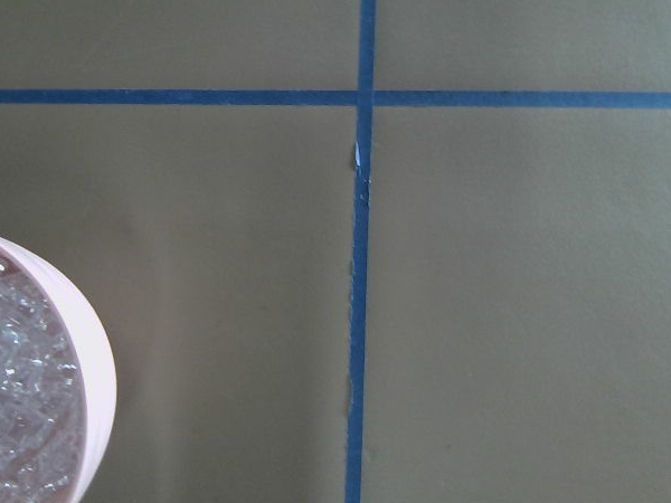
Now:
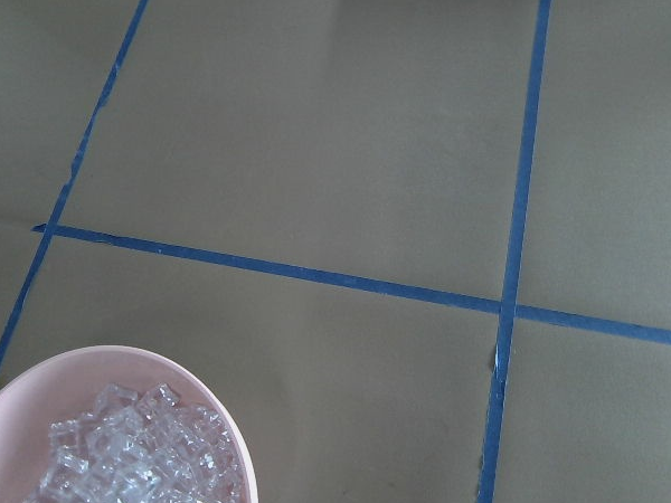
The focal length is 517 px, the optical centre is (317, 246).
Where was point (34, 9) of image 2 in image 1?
out of view
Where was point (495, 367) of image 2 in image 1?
[357, 165]
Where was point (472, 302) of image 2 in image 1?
[326, 97]
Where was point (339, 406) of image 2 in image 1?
[196, 238]
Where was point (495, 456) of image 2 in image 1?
[365, 258]
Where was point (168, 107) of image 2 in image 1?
out of view
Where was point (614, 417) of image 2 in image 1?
[483, 195]
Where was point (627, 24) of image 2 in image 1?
out of view
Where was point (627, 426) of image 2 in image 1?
[497, 202]
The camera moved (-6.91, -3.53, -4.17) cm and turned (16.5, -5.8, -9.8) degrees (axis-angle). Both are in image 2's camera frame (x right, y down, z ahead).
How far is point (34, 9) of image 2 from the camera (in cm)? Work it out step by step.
Match in image 1: out of view, so can't triangulate
Depth by eye ~ 57.5 cm
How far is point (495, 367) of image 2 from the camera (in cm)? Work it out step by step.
Match in image 1: (357, 165)
Lens distortion: small
With the camera's turn undone = (357, 165) rotated by (-16.5, 5.8, 9.8) degrees = (411, 327)
Disparity in x = 411 - 495 = -84 px
Pixels from centre = 411 - 317 = 94 px
Depth = (focal length * move right - pixels from centre * move ahead) / disparity = (517 * (-6.91) - 94 * (-4.17)) / (-84) = (-3572.47 - (-391.98)) / (-84) = -3180.49 / (-84) = 37.9 cm
